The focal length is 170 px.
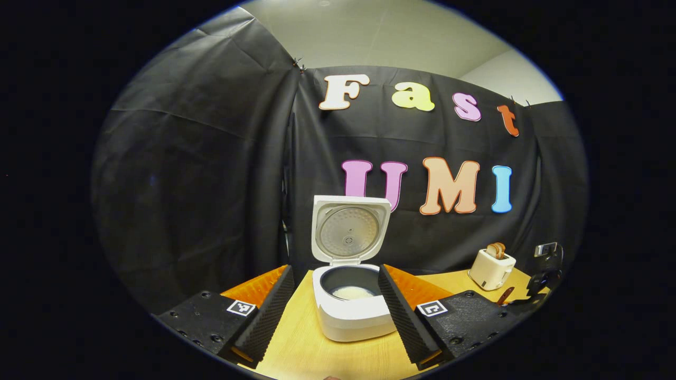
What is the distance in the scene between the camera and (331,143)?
0.88 m

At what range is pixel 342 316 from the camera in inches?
9.69

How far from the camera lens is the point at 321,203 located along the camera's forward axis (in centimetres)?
46.5

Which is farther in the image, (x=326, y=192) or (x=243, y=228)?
(x=326, y=192)

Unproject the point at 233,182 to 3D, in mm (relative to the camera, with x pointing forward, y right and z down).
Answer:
(492, -349, -40)

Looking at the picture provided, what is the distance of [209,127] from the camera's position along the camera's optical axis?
1.074ft

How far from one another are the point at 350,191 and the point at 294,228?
14.60 inches

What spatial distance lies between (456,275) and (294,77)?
5.218ft

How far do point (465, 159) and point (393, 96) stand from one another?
0.57m

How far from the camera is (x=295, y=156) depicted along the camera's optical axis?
2.706ft

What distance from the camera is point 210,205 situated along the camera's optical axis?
0.38 m

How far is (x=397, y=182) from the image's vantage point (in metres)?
0.80

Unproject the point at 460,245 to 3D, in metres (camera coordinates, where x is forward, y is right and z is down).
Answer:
(0.719, 0.687, 0.336)

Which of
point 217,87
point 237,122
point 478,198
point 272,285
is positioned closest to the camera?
point 272,285

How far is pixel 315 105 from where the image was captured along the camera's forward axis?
2.854 feet

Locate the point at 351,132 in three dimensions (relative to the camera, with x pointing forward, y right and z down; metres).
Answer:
(0.848, 0.078, -0.368)

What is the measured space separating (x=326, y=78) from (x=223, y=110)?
0.79 meters

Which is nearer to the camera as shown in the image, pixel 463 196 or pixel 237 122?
pixel 237 122

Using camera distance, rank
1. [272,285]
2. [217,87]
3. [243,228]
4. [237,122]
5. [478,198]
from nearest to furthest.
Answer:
[272,285] < [217,87] < [237,122] < [243,228] < [478,198]

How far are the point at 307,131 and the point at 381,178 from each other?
0.48m

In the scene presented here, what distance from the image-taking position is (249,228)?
0.61 m

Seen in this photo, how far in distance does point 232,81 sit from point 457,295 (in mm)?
688

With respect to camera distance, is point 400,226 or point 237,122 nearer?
point 237,122
